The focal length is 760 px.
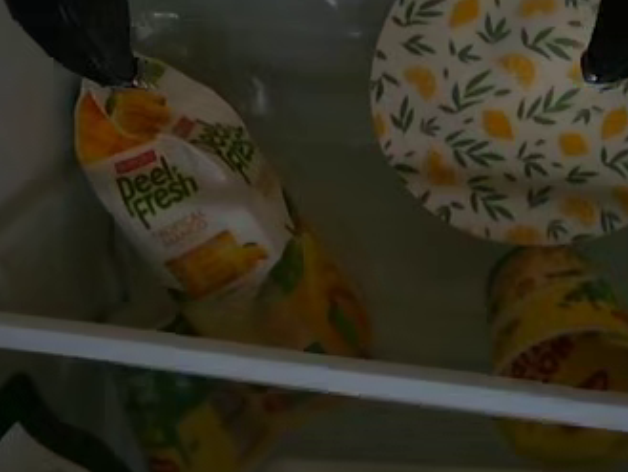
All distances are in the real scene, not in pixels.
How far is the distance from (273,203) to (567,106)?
11.5cm

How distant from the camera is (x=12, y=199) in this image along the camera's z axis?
21.7 cm

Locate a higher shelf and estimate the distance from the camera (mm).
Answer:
(355, 379), 174 mm

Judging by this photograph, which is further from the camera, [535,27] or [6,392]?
[535,27]

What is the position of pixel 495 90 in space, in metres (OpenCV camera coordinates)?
(0.067, -0.054, 0.277)

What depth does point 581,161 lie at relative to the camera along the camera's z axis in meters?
0.289

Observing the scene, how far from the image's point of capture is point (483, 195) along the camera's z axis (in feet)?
0.975

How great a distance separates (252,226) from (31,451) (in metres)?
0.111

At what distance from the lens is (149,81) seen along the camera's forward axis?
0.262 metres

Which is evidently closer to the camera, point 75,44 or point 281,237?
point 75,44

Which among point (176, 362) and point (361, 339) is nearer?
point (176, 362)

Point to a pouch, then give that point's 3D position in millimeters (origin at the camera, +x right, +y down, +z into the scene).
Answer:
(174, 197), at (-46, -13, 249)

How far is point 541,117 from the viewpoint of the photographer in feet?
0.922

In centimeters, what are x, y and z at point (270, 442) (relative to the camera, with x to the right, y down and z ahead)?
(-1.7, 7.9, 30.1)

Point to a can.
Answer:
[571, 339]

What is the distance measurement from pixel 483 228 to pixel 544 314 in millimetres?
51

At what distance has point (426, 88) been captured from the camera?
278 millimetres

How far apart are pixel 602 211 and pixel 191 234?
0.522ft

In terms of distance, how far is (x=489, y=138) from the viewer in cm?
28.6

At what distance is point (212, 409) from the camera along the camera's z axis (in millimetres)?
298
